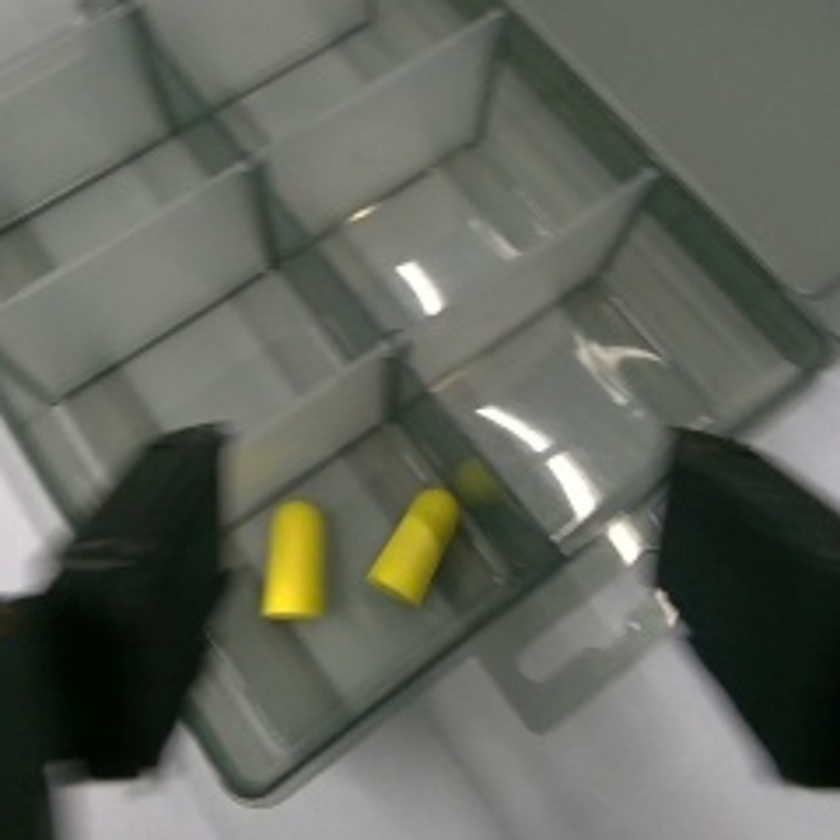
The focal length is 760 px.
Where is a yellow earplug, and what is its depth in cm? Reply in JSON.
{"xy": [407, 568], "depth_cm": 15.4}
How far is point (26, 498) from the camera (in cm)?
17.2
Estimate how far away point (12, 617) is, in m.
0.061
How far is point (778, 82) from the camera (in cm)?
20.1
